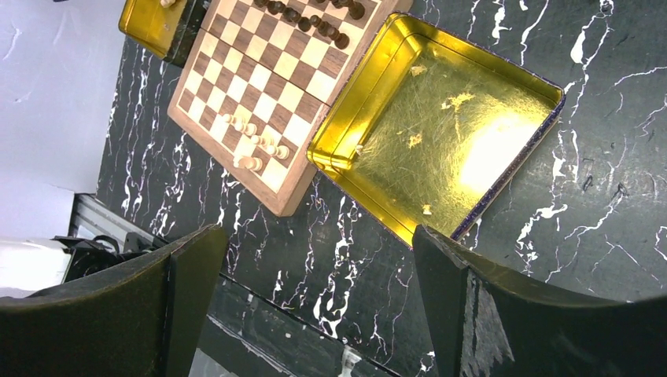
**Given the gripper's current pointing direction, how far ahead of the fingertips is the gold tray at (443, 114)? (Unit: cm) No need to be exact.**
Around 19 centimetres forward.

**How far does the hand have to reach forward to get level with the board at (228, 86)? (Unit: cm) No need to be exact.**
33 centimetres or so.

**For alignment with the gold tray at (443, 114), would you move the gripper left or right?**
Going by the photo, right.

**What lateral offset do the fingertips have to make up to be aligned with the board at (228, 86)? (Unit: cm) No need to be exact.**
Looks like 13 centimetres left.

